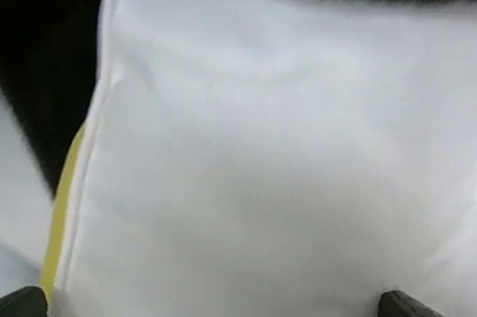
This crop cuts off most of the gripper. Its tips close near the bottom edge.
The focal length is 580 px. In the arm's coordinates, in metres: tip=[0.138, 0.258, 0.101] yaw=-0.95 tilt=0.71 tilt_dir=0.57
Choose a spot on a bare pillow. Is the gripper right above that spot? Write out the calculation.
Bare pillow: at (263, 248)
Where the gripper would land: (208, 297)
Gap right in the image ≈ 0.015 m
Gap up in the image ≈ 0.014 m
Image right, in the arm's axes = (cos(yaw), sin(yaw)) = (cos(-0.95), sin(-0.95)) = (0.582, -0.813)
Image up, in the arm's axes = (-sin(yaw), cos(yaw)) = (0.813, 0.582)
Move = gap right × image right + gap up × image up = 0.015 × (0.582, -0.813) + 0.014 × (0.813, 0.582) = (0.020, -0.004) m
Goal = tip + move = (0.138, 0.258) + (0.020, -0.004) = (0.158, 0.254) m
Length of the move = √(0.020² + (-0.004)²) = 0.02040 m
Lined up (within 0.02 m)? 0.02040 ≥ 0.02, so no
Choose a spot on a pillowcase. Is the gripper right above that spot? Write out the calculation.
Pillowcase: at (292, 160)
Where the gripper would land: (208, 297)
Gap right in the image ≈ 0.022 m
Gap up in the image ≈ 0.038 m
Image right, in the arm's axes = (cos(yaw), sin(yaw)) = (cos(-0.95), sin(-0.95)) = (0.582, -0.813)
Image up, in the arm's axes = (-sin(yaw), cos(yaw)) = (0.813, 0.582)
Move = gap right × image right + gap up × image up = 0.022 × (0.582, -0.813) + 0.038 × (0.813, 0.582) = (0.044, 0.004) m
Goal = tip + move = (0.138, 0.258) + (0.044, 0.004) = (0.182, 0.262) m
Length of the move = √(0.044² + 0.004²) = 0.044 m
Lined up (within 0.02 m)? 0.044 ≥ 0.02, so no
